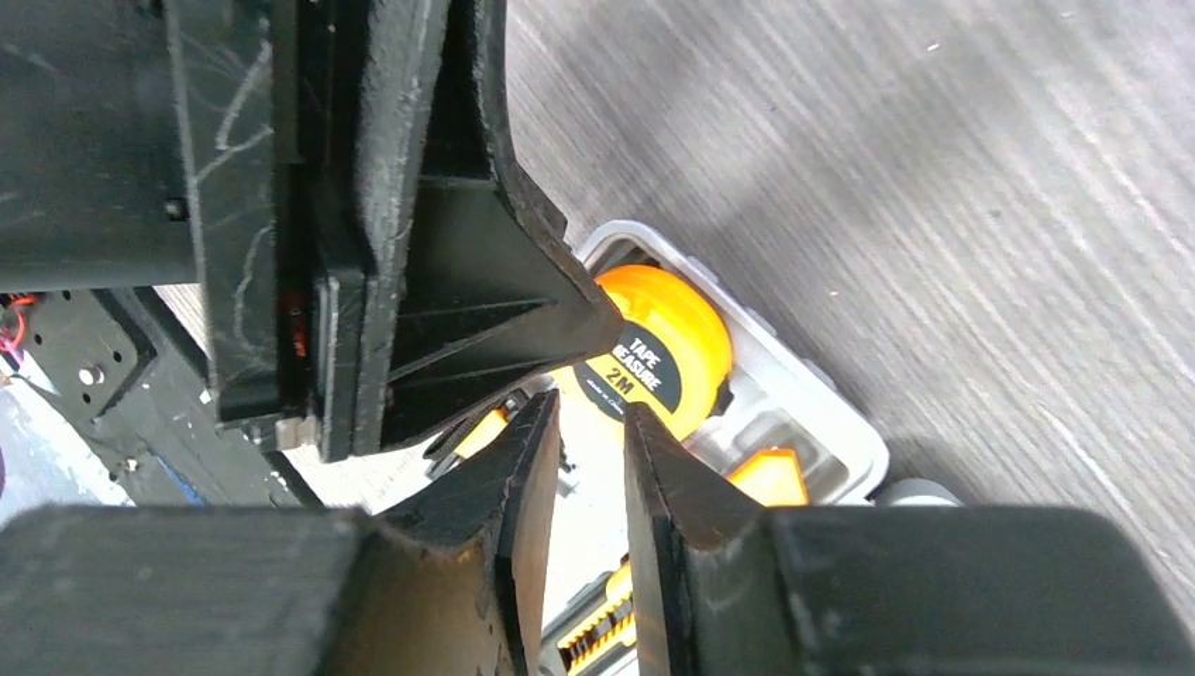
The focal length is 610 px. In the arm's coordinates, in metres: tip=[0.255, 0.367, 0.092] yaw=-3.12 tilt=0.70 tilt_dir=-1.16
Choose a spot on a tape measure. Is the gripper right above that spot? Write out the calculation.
Tape measure: pixel (665, 366)
Where the gripper would land: (660, 335)
Error right in the image ≈ 0.010 m
Error up in the image ≈ -0.001 m
Image right, in the arm's axes = (cos(yaw), sin(yaw)) = (cos(-3.12), sin(-3.12)) = (-1.000, -0.022)
Image up, in the arm's axes = (-sin(yaw), cos(yaw)) = (0.022, -1.000)
Move = error right × image right + error up × image up = 0.010 × (-1.000, -0.022) + (-0.001) × (0.022, -1.000) = (-0.010, 0.001) m
Goal = tip + move = (0.255, 0.367) + (-0.010, 0.001) = (0.245, 0.368) m
Length of the move = √((-0.010)² + 0.001²) = 0.010 m
Lined up (within 0.02 m)? 0.010 < 0.02, so yes
